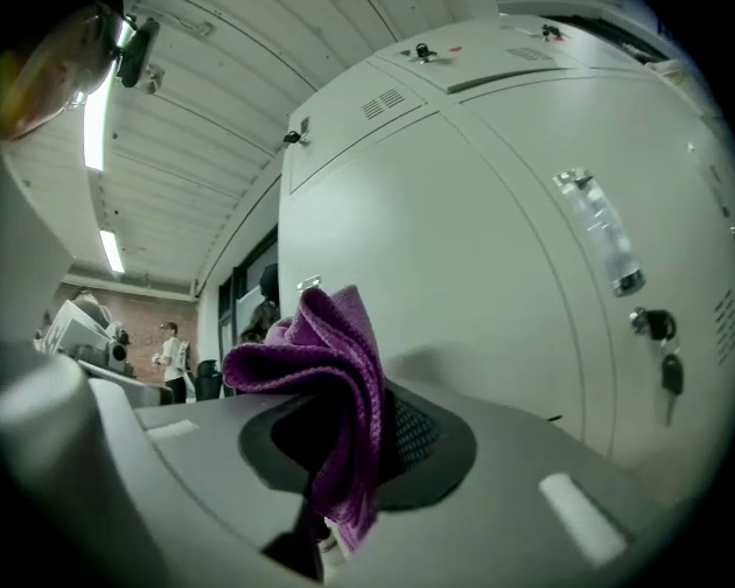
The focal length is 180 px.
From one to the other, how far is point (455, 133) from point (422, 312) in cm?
19.1

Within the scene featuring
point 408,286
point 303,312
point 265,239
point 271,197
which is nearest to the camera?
point 303,312

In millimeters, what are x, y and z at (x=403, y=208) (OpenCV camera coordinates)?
(35, -83, 159)

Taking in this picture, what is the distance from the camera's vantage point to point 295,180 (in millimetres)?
275

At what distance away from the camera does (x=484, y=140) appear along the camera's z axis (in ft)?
0.39

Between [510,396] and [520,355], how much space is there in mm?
31

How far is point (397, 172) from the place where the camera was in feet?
0.55

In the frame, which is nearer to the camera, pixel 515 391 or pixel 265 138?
pixel 515 391

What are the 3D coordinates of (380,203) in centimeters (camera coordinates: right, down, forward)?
(1.4, -9.5, 17.3)

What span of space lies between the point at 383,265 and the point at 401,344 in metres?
0.07

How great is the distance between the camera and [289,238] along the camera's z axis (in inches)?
9.87

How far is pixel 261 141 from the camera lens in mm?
1174

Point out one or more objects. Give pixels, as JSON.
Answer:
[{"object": "cloth", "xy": [327, 380]}]

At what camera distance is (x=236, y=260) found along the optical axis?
241.8 cm

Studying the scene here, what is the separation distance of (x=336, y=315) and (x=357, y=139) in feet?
0.87

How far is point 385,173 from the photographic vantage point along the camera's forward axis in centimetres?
17.5

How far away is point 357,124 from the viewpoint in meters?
0.21
